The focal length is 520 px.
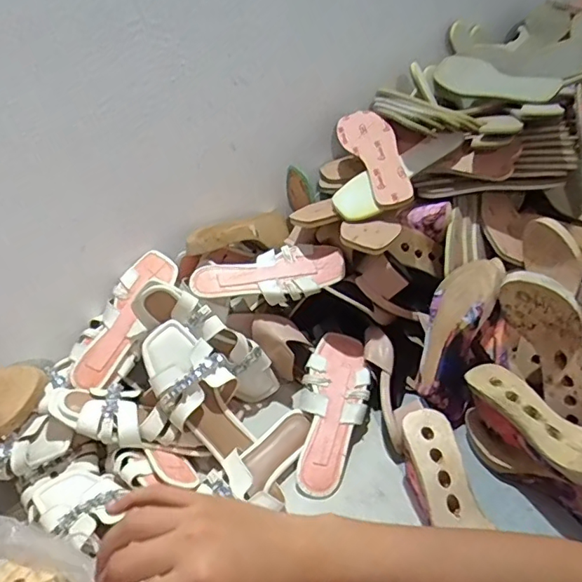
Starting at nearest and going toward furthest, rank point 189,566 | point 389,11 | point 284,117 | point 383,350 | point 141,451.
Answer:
point 189,566, point 141,451, point 383,350, point 284,117, point 389,11

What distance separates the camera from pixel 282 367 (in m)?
0.795

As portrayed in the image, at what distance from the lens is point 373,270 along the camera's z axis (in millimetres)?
776

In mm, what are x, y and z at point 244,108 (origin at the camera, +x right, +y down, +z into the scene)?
(-73, -287, 823)

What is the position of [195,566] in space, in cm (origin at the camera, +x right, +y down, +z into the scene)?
(-5.0, 14.6, 27.8)

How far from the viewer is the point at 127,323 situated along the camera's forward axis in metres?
0.777

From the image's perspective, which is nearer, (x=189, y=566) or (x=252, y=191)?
(x=189, y=566)

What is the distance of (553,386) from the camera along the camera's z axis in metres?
0.697

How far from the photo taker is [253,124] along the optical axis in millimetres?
844

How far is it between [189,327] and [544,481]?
19.51 inches

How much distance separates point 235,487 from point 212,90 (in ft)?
1.837

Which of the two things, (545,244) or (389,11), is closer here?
(545,244)

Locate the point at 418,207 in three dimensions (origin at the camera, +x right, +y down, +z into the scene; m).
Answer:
(0.205, -0.134, 0.841)

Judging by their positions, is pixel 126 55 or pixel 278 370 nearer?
pixel 126 55

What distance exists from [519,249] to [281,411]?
454 millimetres

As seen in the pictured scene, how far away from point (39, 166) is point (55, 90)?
101mm

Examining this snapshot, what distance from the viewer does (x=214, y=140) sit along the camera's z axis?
0.820 meters

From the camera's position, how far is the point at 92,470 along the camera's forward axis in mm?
667

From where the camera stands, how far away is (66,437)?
2.267ft

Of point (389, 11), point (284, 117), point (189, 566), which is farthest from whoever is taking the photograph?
point (389, 11)

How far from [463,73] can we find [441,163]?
0.236 metres

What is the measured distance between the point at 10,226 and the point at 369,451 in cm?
57.0

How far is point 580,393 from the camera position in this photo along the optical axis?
0.674 m
